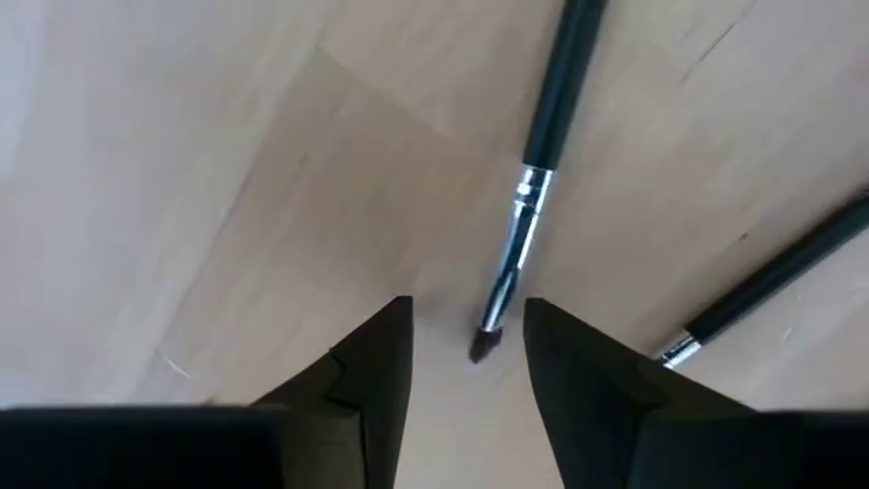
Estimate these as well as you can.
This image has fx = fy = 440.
* **the dark handle at pixel (575, 55) horizontal offset from tool tip:** right 1.8 cm
* **fingertips to the dark-handled paintbrush at pixel (545, 144):** 4.4 cm
* **Cam view up-or-down from the gripper axis for the dark handle at pixel (575, 55):** up
